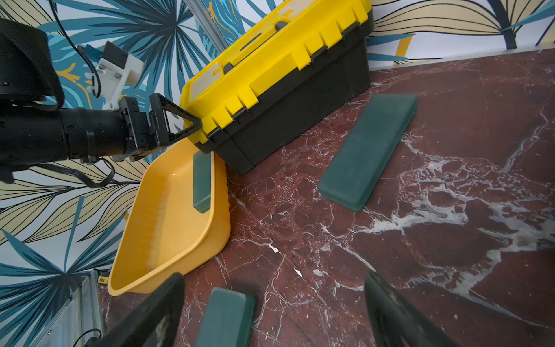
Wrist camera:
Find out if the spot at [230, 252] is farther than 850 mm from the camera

no

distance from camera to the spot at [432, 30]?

352 mm

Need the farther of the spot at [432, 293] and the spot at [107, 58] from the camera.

the spot at [107, 58]

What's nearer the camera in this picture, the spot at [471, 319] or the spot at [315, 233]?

the spot at [471, 319]

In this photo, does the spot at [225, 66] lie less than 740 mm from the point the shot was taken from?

yes

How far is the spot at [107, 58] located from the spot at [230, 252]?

323 mm

